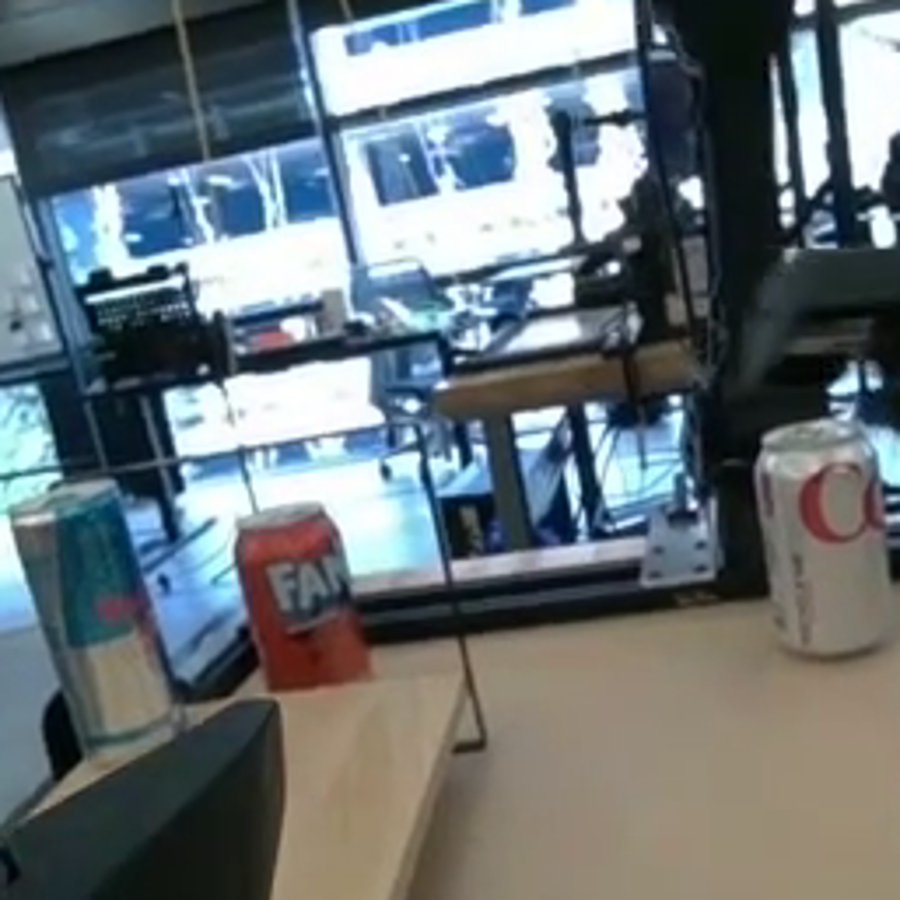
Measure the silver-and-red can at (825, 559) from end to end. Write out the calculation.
Real span ≈ 12.7 cm
Edges: (814, 421), (833, 655)
Span in pixels = √((833 − 814)² + (655 − 421)²) = 235 px
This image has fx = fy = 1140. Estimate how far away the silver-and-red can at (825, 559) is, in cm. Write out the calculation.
Depth = focal length × real span ÷ span in pixels = 1140 × 12.7 ÷ 235 = 61.6 cm
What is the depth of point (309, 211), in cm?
336.0
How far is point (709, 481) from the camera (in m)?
0.729
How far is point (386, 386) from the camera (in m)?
3.308
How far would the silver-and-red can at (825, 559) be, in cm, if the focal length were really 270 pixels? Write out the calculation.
Depth = focal length × real span ÷ span in pixels = 270 × 12.7 ÷ 235 = 14.6 cm
